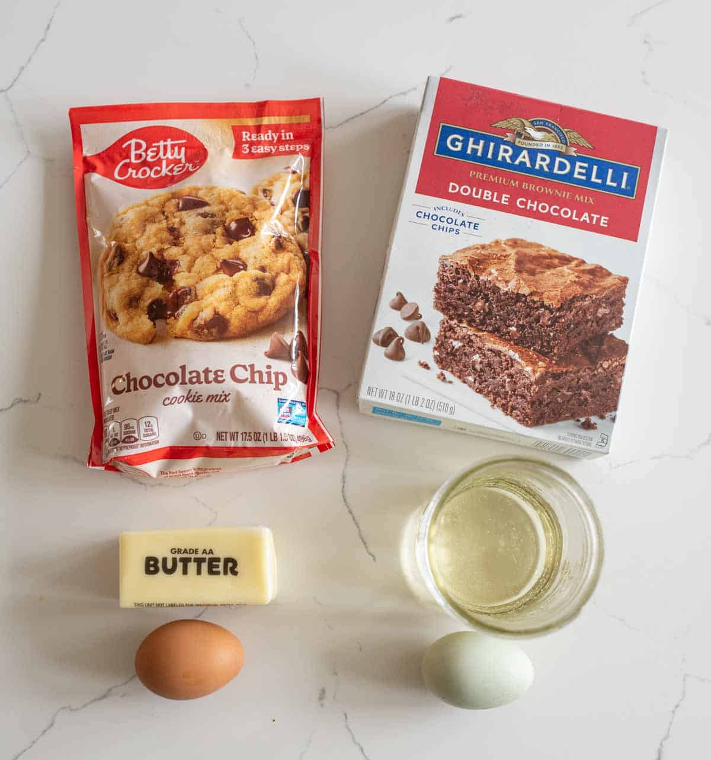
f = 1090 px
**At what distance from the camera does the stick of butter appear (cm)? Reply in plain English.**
Somewhere near 56.0 centimetres.

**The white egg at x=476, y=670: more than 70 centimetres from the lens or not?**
No

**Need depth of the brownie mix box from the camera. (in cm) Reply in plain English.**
That's 56.6 centimetres.

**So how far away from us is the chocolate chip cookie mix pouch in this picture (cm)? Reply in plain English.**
The depth is 57.0 centimetres.

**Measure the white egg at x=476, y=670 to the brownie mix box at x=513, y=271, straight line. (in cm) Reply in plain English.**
Around 20.4 centimetres, point to point.

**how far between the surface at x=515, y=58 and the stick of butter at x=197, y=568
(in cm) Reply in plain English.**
About 33.4 centimetres, straight-line.

